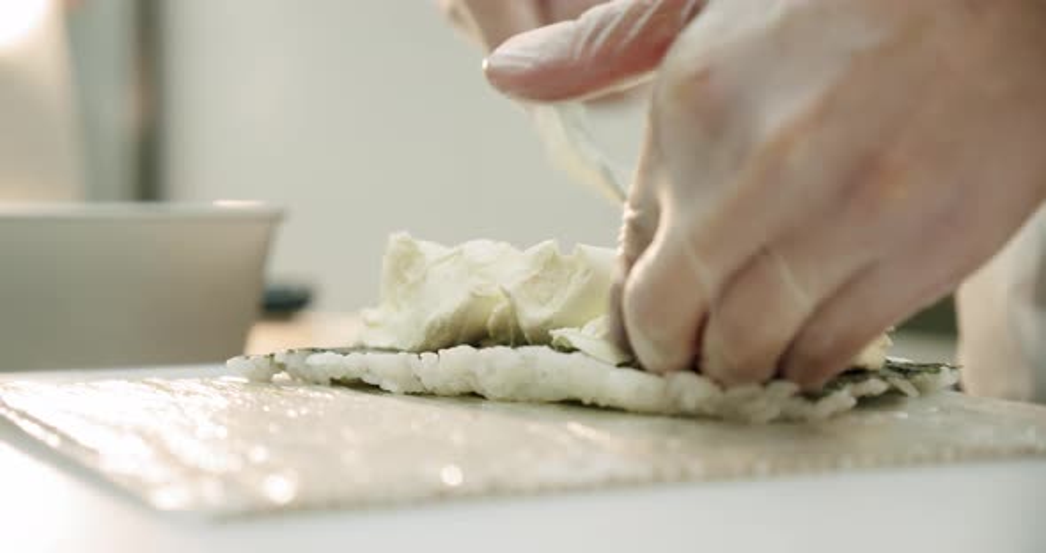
direct distance the sushi rice layer at (x=585, y=383)–the point at (x=889, y=39) = 0.111 metres
camera-to-white cream cheese at (x=506, y=302) distance = 0.540 metres
sensor-to-sushi rice layer distance = 0.485 metres
Distance (the white cream cheese at (x=506, y=302), the point at (x=791, y=77)) = 0.126 metres
camera range to the point at (x=791, y=77) = 0.445 metres
distance between the point at (x=694, y=236) and the point at (x=858, y=109) = 0.047 metres
lens-to-point at (x=858, y=109) distance = 0.442 metres
